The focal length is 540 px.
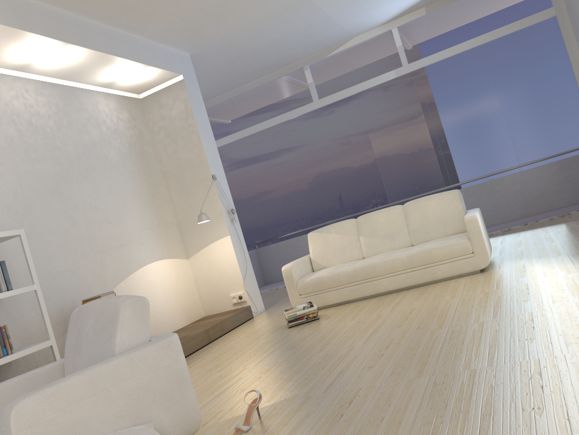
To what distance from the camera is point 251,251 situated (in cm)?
1070

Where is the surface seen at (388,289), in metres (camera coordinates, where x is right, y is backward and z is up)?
(1.03, -5.60, -0.75)

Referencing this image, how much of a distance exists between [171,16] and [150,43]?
576 mm

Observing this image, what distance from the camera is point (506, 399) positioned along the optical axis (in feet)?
7.30

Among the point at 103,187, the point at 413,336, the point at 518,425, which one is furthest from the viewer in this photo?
the point at 103,187

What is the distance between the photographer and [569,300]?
11.2 feet

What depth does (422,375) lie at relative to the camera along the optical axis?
9.26 feet

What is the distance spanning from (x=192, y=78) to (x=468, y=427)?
6066mm

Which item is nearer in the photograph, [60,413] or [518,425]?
[518,425]

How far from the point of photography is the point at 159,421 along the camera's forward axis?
2594mm

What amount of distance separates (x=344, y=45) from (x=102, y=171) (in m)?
4.54

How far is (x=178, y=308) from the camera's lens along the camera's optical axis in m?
6.70

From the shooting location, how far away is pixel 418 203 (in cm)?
607

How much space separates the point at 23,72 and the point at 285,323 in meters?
3.72

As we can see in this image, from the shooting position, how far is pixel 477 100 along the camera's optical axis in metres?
8.08

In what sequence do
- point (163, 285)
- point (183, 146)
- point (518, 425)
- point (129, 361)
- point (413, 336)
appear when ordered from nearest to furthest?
point (518, 425)
point (129, 361)
point (413, 336)
point (163, 285)
point (183, 146)

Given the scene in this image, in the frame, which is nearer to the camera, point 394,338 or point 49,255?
point 394,338

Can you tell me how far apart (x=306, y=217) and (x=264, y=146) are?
2103 mm

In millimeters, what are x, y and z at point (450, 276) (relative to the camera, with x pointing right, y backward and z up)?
(1591, -5363, -586)

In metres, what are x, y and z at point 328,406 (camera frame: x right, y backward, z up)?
(0.20, -2.77, -0.97)

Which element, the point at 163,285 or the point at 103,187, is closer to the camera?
the point at 103,187

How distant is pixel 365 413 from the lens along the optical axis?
2527 mm

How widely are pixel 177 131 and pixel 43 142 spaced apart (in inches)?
75.6
